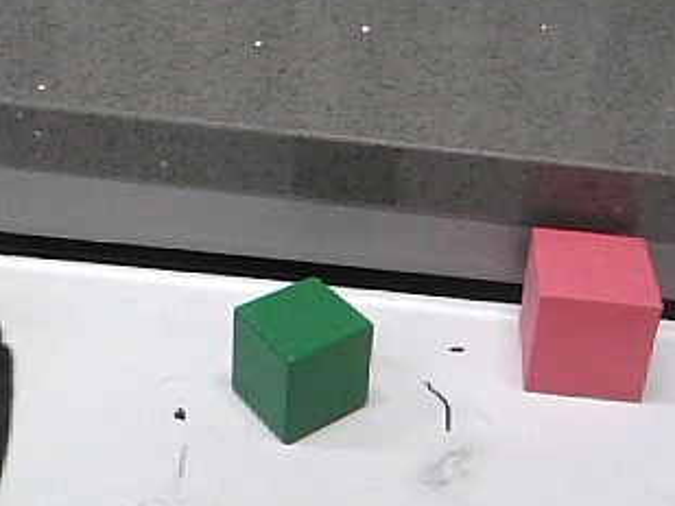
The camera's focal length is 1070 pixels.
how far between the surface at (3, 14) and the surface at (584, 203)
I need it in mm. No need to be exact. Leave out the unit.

374

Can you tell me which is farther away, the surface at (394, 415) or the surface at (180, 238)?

surface at (180, 238)

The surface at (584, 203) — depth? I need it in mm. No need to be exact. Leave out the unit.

566

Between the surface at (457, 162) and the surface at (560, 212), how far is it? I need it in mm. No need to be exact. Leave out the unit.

63

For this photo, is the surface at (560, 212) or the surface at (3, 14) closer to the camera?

surface at (560, 212)

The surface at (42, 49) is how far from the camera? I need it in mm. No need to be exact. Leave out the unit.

631

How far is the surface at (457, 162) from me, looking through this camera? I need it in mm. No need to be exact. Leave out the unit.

563

